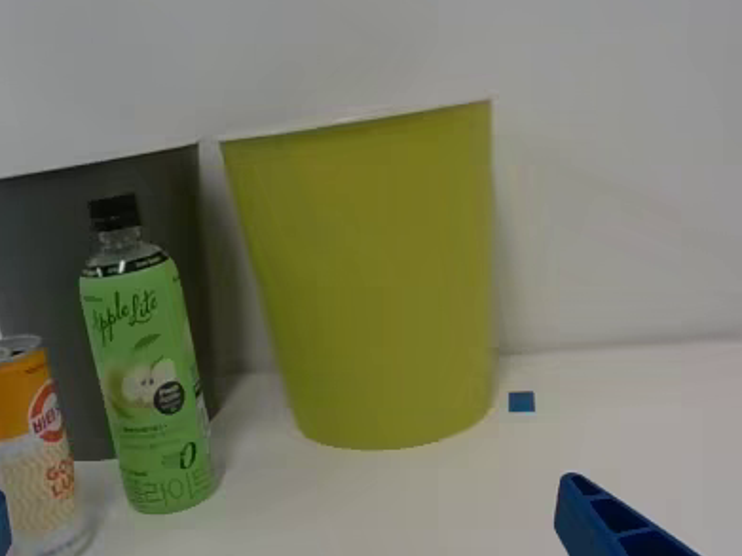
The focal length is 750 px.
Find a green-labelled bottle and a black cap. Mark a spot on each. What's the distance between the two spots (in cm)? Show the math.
Green-labelled bottle: at (133, 306), depth ≈ 44.9 cm
Black cap: at (124, 207), depth ≈ 45.5 cm
Difference in the image plane ≈ 6.1 cm
Depth difference = 45.5 − 44.9 = 0.6 cm
Straight-line distance = √(difference in the image plane² + depth difference²) = √(6.1² + 0.6²) = 6.1 cm
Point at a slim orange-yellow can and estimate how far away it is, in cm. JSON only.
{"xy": [10, 403], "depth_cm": 41.3}
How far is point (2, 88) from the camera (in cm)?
66.9
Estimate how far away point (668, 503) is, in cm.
40.7
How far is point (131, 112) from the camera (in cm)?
65.8
